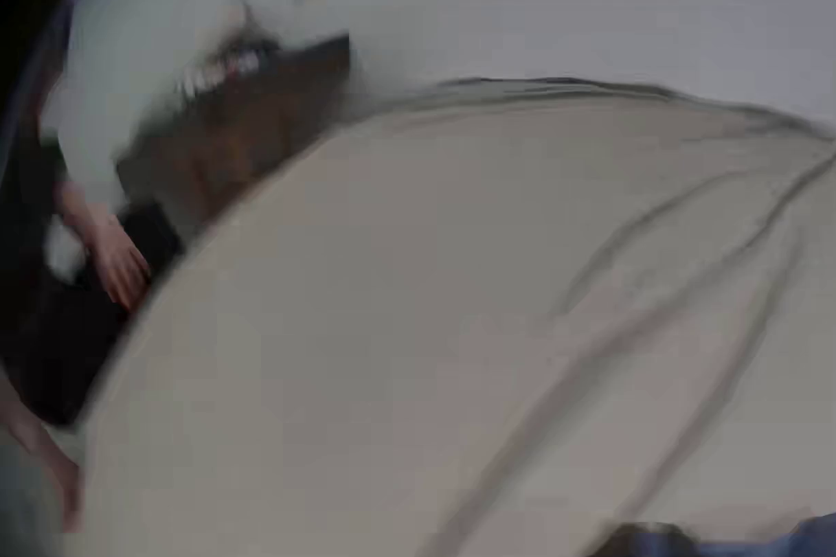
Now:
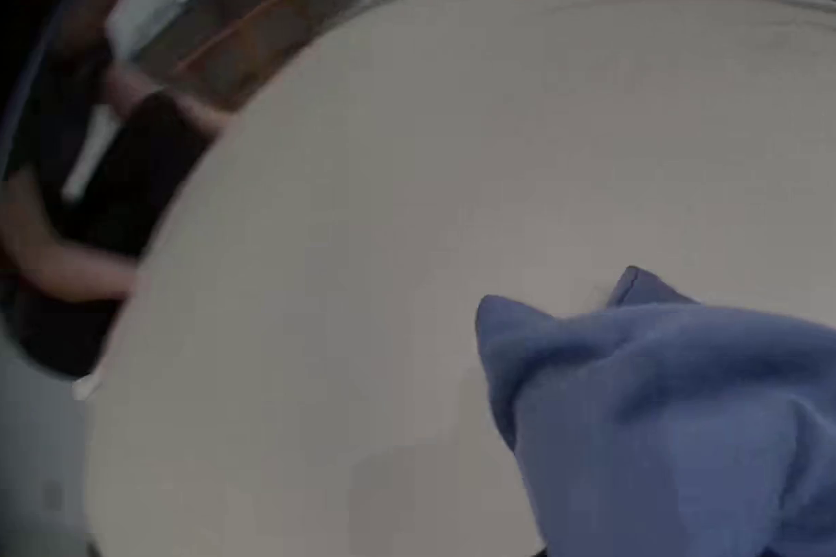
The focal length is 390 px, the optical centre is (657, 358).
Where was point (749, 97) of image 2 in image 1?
[576, 237]
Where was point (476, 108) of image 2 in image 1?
[358, 270]
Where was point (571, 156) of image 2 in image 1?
[404, 313]
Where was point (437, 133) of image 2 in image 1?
[328, 292]
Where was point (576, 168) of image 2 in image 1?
[403, 323]
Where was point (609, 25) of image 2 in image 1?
[486, 183]
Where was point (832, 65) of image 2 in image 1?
[692, 185]
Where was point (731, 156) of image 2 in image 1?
[529, 299]
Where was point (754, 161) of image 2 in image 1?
[549, 300]
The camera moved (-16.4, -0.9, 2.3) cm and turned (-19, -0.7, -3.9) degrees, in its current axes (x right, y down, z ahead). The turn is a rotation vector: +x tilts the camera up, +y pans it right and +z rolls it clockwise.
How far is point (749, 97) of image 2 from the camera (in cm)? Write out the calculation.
Same point in image 1: (576, 237)
Lens distortion: too large to triangulate
Estimated depth ≈ 32.8 cm
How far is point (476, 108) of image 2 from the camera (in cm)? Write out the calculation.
Same point in image 1: (358, 270)
Lens distortion: too large to triangulate
Estimated depth ≈ 28.2 cm
